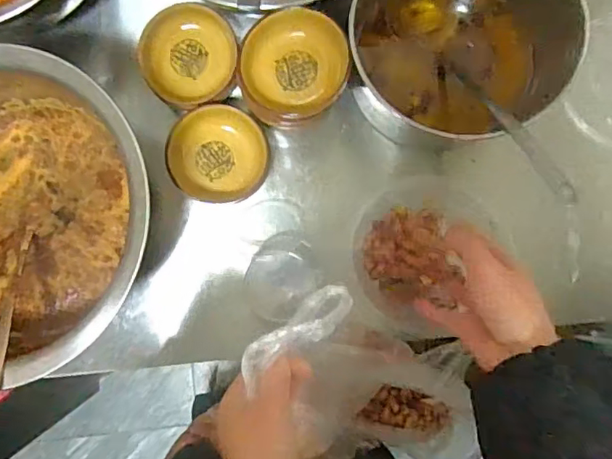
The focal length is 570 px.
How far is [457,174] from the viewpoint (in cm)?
63.4

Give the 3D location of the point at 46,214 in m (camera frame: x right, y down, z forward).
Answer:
(-0.269, -0.015, 0.554)

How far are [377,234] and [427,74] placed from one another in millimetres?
178

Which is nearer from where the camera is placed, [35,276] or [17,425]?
[35,276]

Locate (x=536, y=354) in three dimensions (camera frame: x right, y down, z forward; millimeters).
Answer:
(141, 76, 385)

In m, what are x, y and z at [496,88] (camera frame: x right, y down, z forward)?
(0.190, -0.146, 0.599)

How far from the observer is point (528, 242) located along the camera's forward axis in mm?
616

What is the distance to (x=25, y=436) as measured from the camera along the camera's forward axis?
75.4cm

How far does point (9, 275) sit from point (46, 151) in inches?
5.24

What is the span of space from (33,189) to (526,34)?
52.9cm

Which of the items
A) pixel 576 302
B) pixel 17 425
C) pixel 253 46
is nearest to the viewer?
pixel 253 46

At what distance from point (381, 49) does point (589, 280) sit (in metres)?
0.316

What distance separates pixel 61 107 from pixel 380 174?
14.99 inches

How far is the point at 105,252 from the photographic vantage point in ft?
1.820

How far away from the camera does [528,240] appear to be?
0.616 metres

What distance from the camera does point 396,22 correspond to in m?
0.601

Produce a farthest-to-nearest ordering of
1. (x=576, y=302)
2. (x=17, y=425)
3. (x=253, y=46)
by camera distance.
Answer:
(x=17, y=425), (x=576, y=302), (x=253, y=46)

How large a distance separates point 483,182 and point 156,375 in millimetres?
919

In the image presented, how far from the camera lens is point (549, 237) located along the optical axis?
0.618 meters

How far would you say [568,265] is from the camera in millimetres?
620

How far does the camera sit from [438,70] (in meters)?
0.607

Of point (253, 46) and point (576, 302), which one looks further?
point (576, 302)
